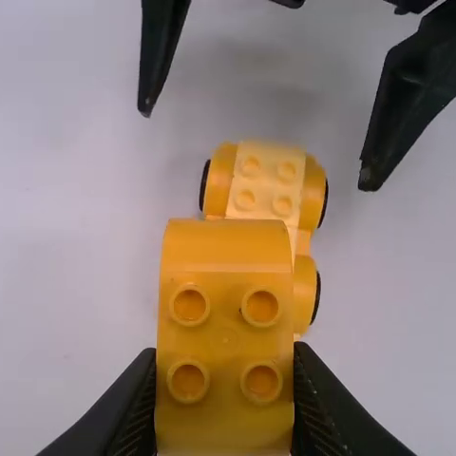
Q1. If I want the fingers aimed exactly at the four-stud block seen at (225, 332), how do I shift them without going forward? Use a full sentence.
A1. Before approaching the four-stud block seen at (225, 332), the arm must first move 0 mm to the left and 16 mm up.

